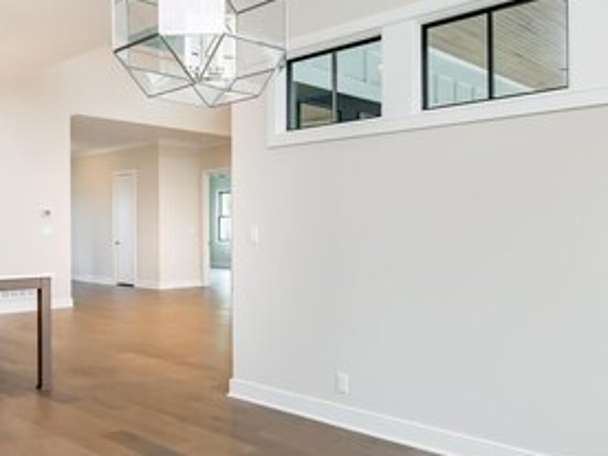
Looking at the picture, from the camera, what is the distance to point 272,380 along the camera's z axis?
4.39 metres

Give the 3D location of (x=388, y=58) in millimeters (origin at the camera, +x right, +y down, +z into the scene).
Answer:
(488, -985, 3770)

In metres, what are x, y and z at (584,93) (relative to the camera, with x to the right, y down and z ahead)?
(1.29, -0.61, 3.00)

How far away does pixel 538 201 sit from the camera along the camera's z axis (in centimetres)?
317

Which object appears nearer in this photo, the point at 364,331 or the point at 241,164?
the point at 364,331

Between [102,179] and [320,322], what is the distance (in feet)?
33.7

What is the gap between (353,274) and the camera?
394 centimetres

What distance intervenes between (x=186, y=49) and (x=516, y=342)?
88.7 inches

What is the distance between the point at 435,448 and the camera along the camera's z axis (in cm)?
354

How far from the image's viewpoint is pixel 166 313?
870cm

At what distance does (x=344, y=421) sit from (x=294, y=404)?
16.5 inches

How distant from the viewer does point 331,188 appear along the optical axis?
13.3 feet

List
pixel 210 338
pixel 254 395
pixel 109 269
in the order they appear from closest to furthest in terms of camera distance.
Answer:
1. pixel 254 395
2. pixel 210 338
3. pixel 109 269

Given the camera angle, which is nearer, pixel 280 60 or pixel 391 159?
pixel 280 60

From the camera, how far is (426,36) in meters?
3.74

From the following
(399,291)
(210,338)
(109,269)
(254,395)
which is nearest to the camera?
(399,291)

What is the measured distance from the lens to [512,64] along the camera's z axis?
3.38 metres

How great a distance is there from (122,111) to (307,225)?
6.60m

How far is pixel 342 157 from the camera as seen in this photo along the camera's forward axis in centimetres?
400

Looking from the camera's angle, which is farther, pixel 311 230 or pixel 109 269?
pixel 109 269

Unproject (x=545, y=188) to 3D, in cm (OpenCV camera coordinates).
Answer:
(116, -19, 315)

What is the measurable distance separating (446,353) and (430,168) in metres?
1.02

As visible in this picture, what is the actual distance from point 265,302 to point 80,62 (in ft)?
21.5
